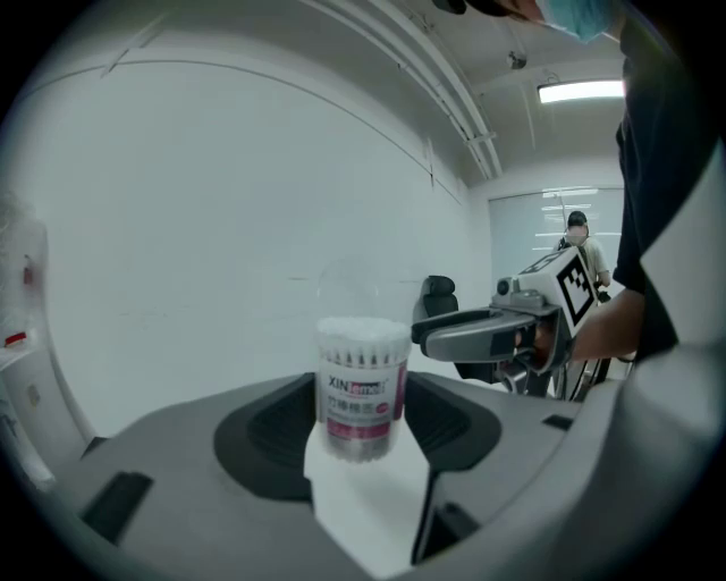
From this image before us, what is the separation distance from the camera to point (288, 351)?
0.68 meters

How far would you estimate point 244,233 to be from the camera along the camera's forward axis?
0.55m

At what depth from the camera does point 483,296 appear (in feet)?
7.28

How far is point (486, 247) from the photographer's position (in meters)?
2.18

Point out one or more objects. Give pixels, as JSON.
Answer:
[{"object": "cotton swab container", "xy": [363, 387]}]

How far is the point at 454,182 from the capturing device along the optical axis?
1.91 metres

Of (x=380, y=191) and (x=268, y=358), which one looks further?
(x=380, y=191)

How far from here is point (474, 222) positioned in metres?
2.26

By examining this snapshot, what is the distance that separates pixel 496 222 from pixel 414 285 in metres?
2.03

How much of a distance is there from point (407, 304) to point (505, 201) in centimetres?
242.6

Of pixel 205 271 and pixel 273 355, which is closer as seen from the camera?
pixel 205 271

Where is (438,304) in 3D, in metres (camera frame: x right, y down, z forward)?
(0.612, 0.114, 1.295)

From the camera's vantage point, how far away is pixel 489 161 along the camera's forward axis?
68.77 inches

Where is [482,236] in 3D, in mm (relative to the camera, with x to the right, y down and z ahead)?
(1818, -812, 2199)

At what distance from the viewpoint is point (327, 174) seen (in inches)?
29.99

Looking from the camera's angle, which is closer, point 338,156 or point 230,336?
point 230,336

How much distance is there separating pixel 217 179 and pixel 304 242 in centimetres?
43.7

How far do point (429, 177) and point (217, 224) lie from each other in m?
1.75
